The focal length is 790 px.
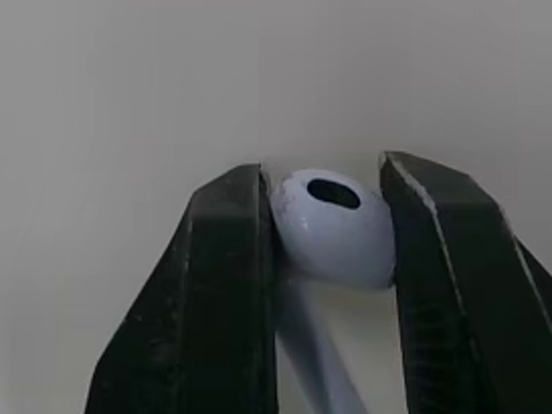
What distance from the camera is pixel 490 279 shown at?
72 millimetres

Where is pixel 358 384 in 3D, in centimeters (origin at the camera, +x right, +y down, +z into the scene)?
(1.0, 2.1, 9.8)

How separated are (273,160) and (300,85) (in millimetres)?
10

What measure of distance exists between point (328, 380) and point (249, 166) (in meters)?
0.027

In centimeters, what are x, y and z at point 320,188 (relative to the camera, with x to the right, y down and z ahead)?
(0.5, -0.2, 9.1)

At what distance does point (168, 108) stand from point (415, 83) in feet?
0.107

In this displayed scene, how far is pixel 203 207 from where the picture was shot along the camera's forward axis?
8.1cm

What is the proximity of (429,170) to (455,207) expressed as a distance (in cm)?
1.2

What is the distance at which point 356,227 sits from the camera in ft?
0.290

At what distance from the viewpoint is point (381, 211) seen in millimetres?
90

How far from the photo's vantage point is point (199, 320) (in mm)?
69

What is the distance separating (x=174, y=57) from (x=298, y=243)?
0.102 ft

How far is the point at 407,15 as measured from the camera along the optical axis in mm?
103

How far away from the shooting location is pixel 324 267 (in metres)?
0.089

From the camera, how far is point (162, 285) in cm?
7.4

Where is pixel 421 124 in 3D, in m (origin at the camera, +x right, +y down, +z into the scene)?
(0.019, -0.011, 0.105)

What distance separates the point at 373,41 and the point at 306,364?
0.042m

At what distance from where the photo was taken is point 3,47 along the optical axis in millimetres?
100
